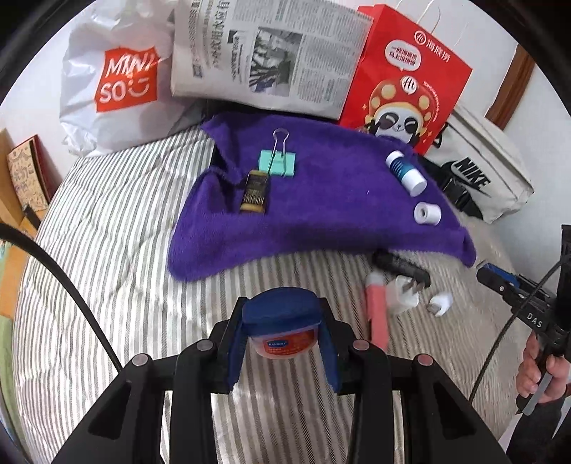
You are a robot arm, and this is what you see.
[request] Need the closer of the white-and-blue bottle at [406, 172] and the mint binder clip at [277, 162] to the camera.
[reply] The mint binder clip
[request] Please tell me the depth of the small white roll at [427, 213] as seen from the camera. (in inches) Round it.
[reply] ~10 in
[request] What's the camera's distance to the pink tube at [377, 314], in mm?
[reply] ~169 mm
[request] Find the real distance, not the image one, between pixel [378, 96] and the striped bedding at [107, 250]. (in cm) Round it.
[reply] ~42 cm
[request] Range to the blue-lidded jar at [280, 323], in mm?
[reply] ~97 mm
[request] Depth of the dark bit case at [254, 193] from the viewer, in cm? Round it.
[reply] ~21 cm
